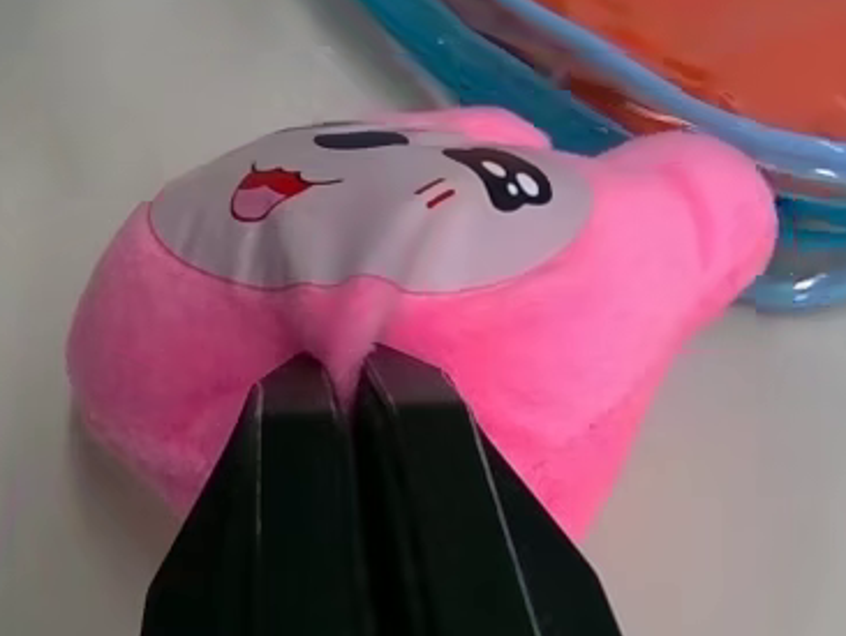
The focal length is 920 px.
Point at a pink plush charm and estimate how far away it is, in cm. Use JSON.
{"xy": [546, 276], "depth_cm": 11.1}
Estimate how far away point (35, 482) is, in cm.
16.5
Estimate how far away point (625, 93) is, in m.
0.17
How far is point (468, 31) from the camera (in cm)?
19.1
